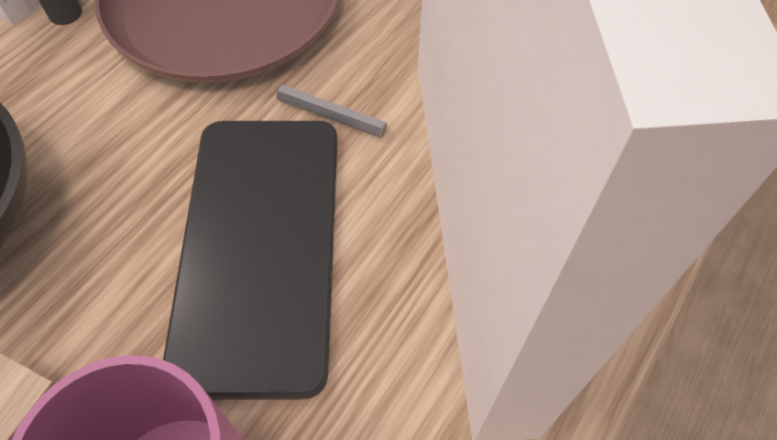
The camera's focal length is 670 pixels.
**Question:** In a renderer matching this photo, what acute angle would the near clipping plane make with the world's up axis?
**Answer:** ~59 degrees.

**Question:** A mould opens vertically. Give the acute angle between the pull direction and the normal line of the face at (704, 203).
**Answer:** ~90 degrees.

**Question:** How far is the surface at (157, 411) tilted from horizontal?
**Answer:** ~90 degrees.

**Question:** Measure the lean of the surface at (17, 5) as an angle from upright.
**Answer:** ~0 degrees.

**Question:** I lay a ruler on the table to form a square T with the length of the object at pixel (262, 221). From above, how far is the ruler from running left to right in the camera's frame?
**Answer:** ~1 degree.

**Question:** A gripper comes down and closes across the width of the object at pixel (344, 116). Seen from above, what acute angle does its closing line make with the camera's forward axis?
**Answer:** ~24 degrees.

